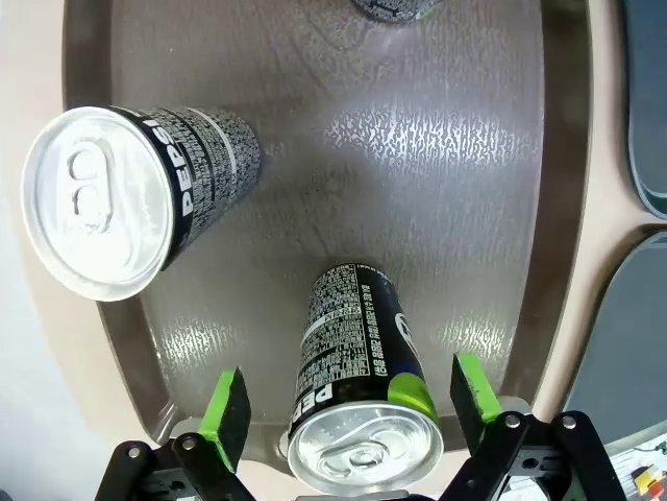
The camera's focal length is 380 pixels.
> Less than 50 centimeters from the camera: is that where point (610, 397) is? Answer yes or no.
Yes
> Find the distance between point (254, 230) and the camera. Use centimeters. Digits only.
21.0
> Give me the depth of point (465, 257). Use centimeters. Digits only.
21.7
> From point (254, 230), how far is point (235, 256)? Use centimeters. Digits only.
2.0
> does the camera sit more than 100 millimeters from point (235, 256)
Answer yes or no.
Yes
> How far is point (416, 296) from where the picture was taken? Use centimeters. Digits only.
22.6
